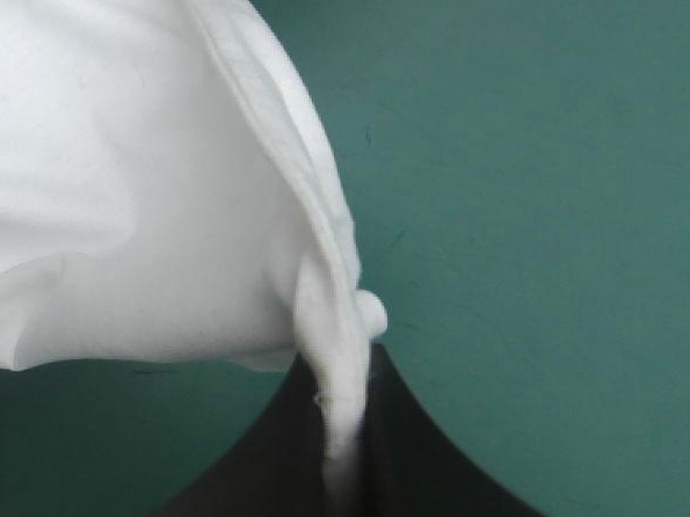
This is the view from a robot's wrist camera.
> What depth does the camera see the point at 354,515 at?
10.3 cm.
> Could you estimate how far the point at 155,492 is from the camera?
29.3 cm.
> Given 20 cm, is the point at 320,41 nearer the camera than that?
No.
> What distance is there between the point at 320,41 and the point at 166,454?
22.5 cm.
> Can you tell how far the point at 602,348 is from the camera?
30.1 cm.
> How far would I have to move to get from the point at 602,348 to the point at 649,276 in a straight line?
4.5 cm.
